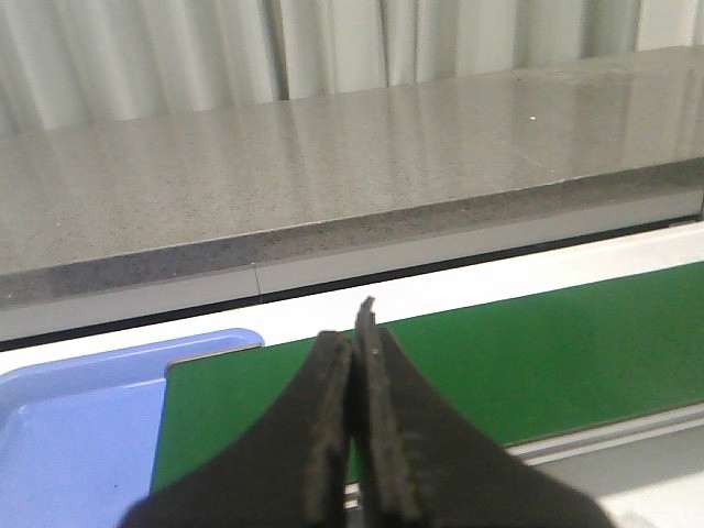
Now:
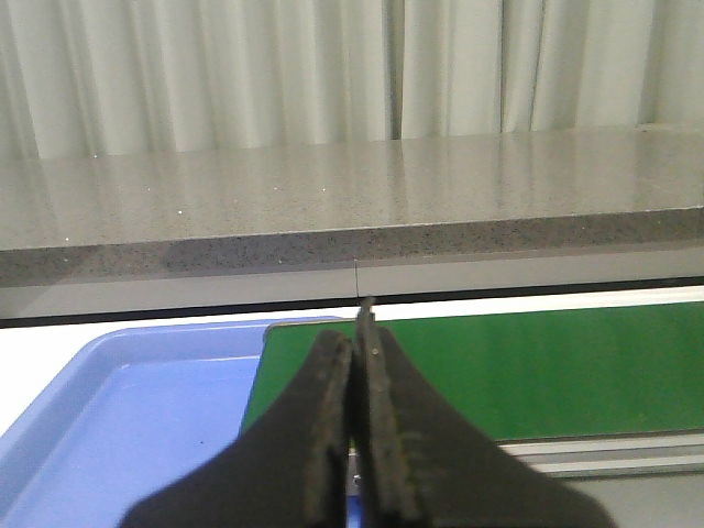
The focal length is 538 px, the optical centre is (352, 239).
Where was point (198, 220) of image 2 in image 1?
[80, 234]
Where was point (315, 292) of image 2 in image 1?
[215, 296]
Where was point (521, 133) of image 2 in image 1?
[408, 86]
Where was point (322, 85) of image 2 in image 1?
[199, 46]
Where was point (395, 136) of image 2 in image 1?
[283, 96]
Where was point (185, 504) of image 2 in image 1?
on the gripper
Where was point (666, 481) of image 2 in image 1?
hidden
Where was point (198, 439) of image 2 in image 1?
[112, 486]
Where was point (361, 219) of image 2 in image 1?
[253, 219]
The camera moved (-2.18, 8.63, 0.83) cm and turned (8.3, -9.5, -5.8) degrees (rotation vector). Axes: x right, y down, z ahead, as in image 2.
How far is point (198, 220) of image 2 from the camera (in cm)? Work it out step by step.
Same point in image 1: (80, 234)
Lens distortion: small
With the camera's turn undone = (80, 234) rotated by (-8.3, 9.5, 5.8) degrees = (181, 289)
Disparity in y = 289 - 220 = 69 px
Pixels from centre = 289 - 239 = 50 px
Depth = (focal length * move down - pixels from centre * move ahead) / disparity = (538 * 8.63 - 50 * 0.83) / 69 = (4642.94 - 41.5) / 69 = 4601.44 / 69 = 66.7 cm
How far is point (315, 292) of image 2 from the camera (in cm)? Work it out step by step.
Same point in image 1: (215, 296)
Lens distortion: small
With the camera's turn undone = (215, 296) rotated by (-8.3, 9.5, 5.8) degrees = (296, 364)
Disparity in y = 364 - 292 = 72 px
Pixels from centre = 364 - 239 = 125 px
Depth = (focal length * move down - pixels from centre * move ahead) / disparity = (538 * 8.63 - 125 * 0.83) / 72 = (4642.94 - 103.75) / 72 = 4539.19 / 72 = 63.0 cm
